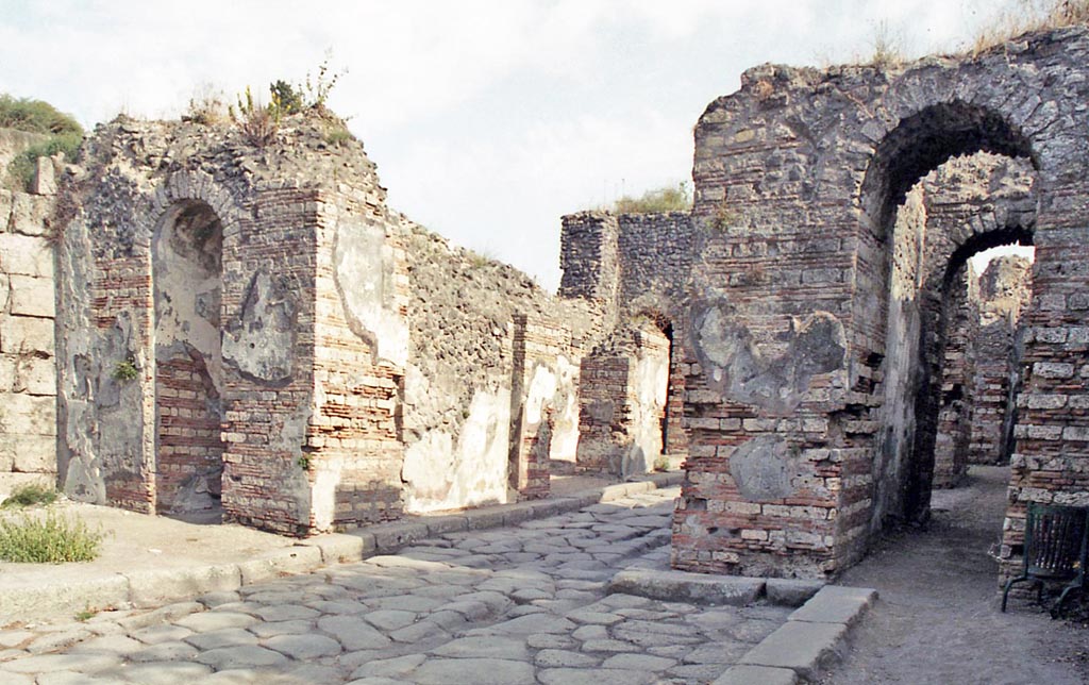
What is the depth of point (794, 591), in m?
5.816
